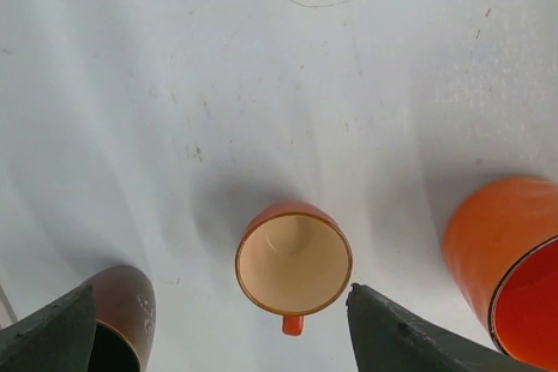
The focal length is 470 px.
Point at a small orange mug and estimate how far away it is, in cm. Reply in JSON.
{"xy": [293, 261], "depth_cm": 30.3}
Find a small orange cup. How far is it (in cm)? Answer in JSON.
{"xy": [526, 239], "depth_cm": 22.2}
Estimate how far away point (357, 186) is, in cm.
29.5
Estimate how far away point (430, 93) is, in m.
0.269
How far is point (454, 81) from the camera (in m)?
0.265
